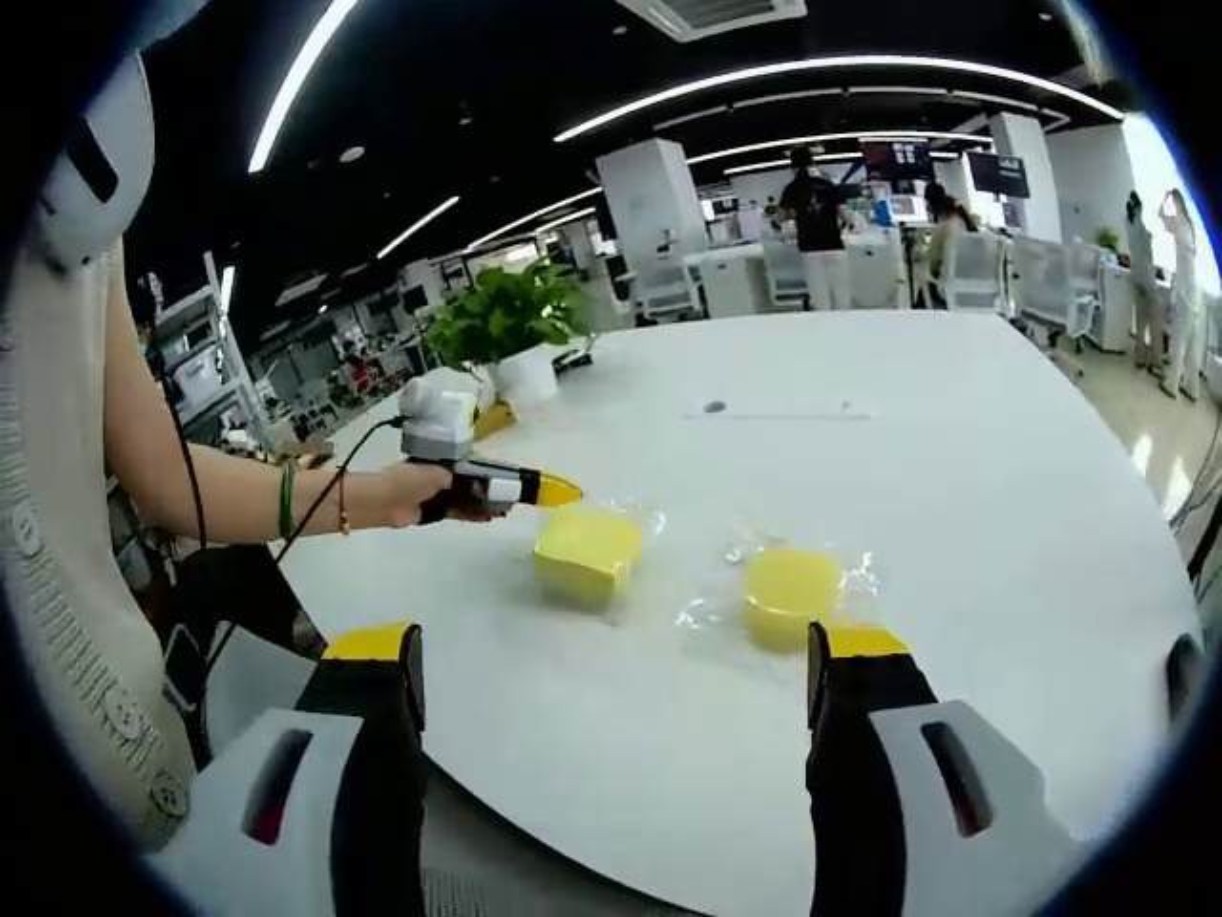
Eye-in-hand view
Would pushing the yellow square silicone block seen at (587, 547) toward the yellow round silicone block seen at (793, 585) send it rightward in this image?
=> yes
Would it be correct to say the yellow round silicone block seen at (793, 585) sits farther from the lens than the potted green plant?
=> no
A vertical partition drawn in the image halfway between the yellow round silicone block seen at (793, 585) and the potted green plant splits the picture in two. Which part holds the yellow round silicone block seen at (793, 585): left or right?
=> right
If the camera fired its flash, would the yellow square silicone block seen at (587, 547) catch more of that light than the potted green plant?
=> yes
